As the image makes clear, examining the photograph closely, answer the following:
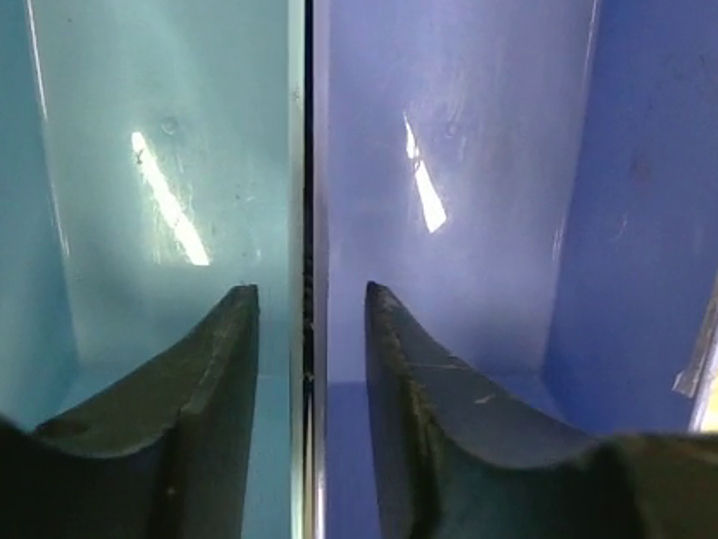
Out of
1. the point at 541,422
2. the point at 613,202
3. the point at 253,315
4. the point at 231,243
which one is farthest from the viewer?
the point at 231,243

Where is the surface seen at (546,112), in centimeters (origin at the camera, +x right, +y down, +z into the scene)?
(4.9, -4.1, 17.6)

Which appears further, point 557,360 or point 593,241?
point 557,360

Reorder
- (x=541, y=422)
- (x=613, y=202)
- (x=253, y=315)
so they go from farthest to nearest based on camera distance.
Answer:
(x=613, y=202) > (x=253, y=315) > (x=541, y=422)

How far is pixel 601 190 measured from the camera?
0.167 meters

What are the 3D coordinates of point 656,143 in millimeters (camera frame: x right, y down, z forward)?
(61, -26, 141)

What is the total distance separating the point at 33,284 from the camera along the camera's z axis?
0.535 ft

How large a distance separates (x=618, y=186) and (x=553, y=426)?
0.318 feet

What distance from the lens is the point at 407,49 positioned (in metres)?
0.166

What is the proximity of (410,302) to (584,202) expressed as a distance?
55 millimetres

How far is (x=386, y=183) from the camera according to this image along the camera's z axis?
0.181m

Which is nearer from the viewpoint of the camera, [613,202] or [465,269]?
[613,202]

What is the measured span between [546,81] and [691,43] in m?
0.048

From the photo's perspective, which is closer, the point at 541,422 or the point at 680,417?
the point at 541,422

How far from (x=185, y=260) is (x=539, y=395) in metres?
0.109

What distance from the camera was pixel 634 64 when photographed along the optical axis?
5.85 inches

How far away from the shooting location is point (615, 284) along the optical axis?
0.161 metres

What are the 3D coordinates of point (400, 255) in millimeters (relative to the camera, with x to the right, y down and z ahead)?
(11, -4, 191)

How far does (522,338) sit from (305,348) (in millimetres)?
105

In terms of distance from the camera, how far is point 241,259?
187 mm

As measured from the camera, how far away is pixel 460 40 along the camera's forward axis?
166 millimetres

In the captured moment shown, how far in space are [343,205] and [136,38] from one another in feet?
0.226

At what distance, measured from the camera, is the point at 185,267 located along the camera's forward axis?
188 millimetres
